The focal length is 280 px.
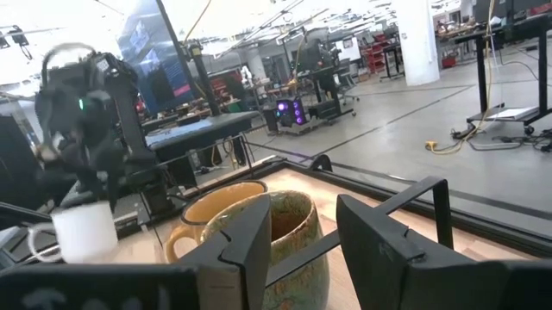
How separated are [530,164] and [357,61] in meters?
4.07

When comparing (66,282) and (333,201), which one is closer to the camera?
(66,282)

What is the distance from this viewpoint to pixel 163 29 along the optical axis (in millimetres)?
925

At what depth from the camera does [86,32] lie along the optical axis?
4049 millimetres

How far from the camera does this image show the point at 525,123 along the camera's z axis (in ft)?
8.67

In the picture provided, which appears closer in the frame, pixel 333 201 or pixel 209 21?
pixel 333 201

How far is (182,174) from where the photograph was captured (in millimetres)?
1061

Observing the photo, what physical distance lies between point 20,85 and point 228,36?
320.8cm

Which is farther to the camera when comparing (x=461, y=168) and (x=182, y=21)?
(x=182, y=21)

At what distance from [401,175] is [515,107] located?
65.85 inches

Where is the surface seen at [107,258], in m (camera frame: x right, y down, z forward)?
(-0.311, 0.189, 0.509)

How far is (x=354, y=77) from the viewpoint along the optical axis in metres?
5.87

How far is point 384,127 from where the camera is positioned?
13.433ft

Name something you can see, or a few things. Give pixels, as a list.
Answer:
- olive mug (285,228)

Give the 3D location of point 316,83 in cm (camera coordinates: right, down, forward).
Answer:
(70.9, -131.7, 505.6)

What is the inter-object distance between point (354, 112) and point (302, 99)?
3.339 ft

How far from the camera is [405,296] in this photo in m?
0.06

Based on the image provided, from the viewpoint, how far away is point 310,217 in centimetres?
22.4
